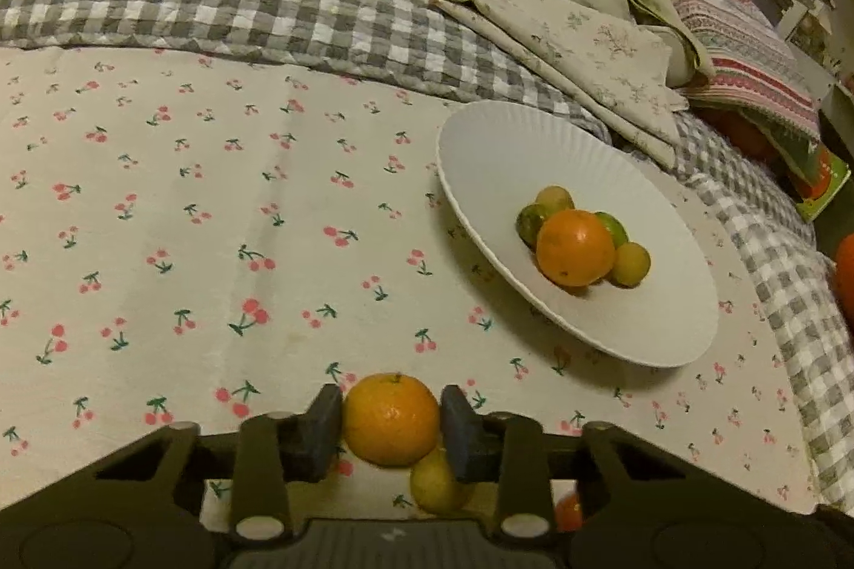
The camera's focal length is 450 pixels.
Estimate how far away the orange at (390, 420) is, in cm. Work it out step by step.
True span ≈ 3.3 cm
Endpoints: (390, 373), (390, 466)
Span in the image = 466 − 373 = 93 px
Depth = focal length × true span / span in the image = 450 × 3.3 / 93 = 16.0 cm
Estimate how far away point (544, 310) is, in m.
0.185
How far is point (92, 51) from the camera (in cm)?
25.5
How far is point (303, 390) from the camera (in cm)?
17.2
